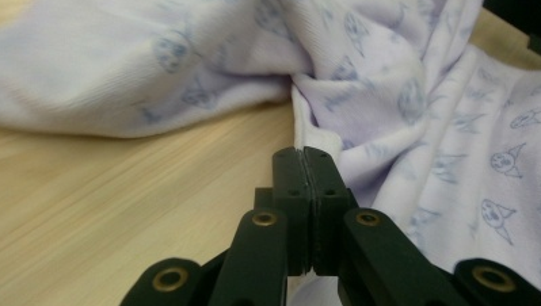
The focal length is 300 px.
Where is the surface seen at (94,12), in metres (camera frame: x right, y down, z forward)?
(-0.112, -0.090, 0.187)

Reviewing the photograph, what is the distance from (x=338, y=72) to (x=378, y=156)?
56 mm

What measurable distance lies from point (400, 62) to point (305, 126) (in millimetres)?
78

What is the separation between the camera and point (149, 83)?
0.147 meters

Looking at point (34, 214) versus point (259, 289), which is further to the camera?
point (34, 214)

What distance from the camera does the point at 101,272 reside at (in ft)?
0.413

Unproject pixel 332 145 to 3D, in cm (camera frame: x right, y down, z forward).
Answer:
(3.4, -0.4, 16.2)

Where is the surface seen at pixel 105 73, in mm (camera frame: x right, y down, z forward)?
(-77, -37, 137)

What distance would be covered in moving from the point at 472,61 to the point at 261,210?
0.276 meters

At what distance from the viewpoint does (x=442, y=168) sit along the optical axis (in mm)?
202

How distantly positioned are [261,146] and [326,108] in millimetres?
45

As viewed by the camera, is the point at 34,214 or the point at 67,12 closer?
the point at 34,214

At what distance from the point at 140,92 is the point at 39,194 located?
66 millimetres

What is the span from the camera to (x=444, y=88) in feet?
0.758

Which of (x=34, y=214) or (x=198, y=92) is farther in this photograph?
(x=198, y=92)

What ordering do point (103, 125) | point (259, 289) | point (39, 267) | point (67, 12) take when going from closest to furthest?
1. point (259, 289)
2. point (39, 267)
3. point (103, 125)
4. point (67, 12)

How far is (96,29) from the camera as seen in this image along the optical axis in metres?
0.179

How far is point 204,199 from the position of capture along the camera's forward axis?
0.155m

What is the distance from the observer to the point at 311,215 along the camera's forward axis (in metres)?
0.082

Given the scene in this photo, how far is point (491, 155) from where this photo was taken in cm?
21.2

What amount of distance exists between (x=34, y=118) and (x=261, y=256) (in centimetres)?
14.0

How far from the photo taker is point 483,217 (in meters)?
0.185

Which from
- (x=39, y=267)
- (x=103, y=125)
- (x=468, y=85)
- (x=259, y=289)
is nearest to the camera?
(x=259, y=289)
